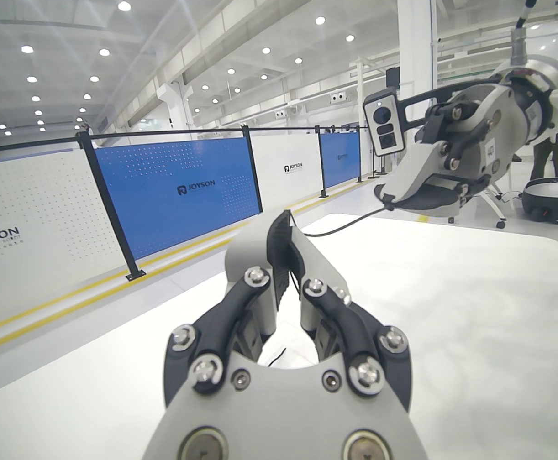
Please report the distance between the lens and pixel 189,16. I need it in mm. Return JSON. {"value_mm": 3457}
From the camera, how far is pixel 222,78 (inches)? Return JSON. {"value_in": 200.8}
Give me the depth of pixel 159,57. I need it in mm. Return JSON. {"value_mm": 4120}
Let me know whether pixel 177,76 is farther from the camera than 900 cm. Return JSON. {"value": false}
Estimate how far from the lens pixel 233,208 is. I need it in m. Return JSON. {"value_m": 2.502}
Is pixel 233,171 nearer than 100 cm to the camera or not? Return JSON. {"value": false}
